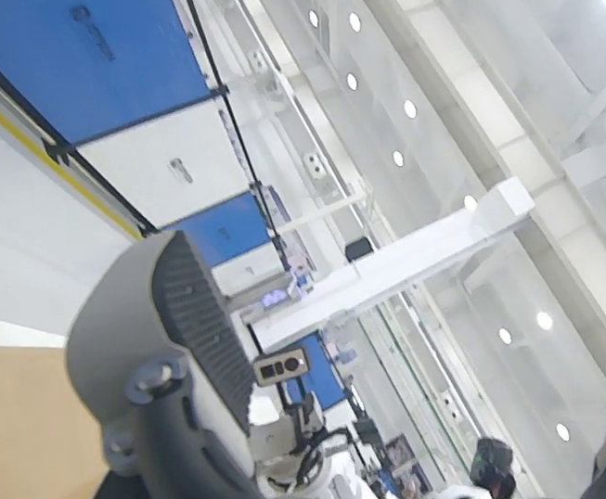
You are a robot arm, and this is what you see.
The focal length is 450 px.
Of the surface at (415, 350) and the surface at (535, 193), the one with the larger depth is the surface at (415, 350).
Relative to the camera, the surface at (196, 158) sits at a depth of 3.63 m.
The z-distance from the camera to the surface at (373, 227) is 7.11 m.
